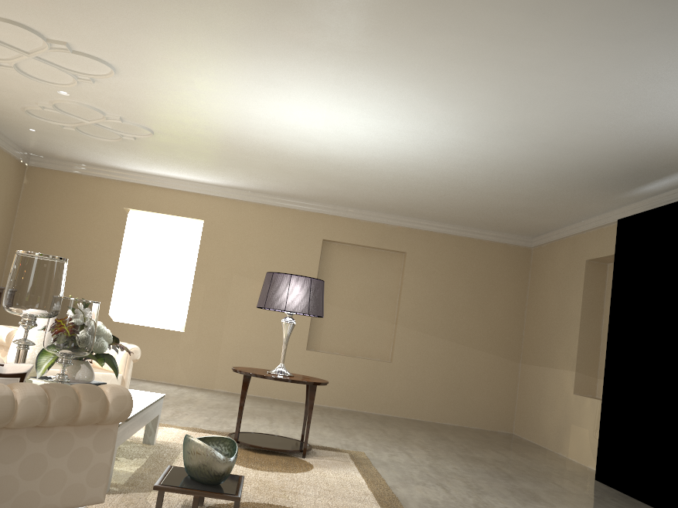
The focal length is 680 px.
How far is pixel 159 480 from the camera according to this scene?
107 inches

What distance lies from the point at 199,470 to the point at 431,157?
3.56 metres

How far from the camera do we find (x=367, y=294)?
8.37 meters

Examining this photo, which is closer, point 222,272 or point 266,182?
point 266,182

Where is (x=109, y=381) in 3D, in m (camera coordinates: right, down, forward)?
(-1.57, 0.88, 4.67)

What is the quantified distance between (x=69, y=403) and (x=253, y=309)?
5995mm

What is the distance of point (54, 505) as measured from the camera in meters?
2.13

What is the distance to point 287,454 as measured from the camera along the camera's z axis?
4.53 m

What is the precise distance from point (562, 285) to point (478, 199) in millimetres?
1472

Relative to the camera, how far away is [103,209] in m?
8.02

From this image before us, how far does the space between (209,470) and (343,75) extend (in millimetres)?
2436

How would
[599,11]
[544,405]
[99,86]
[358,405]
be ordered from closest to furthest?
[599,11], [99,86], [544,405], [358,405]

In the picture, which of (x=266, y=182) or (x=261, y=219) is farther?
(x=261, y=219)

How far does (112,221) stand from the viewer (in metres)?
8.02

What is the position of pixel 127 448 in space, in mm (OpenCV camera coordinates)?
(-1215, 1118, 3941)

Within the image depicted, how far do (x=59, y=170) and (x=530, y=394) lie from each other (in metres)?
6.06

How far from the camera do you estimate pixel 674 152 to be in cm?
463

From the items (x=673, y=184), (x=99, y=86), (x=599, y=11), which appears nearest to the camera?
(x=599, y=11)

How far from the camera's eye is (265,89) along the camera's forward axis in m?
4.53

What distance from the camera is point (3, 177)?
7387 millimetres

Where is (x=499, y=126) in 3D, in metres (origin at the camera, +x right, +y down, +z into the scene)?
(1.07, -0.86, 4.60)

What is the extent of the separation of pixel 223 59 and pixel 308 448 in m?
2.59

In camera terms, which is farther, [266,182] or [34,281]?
[266,182]
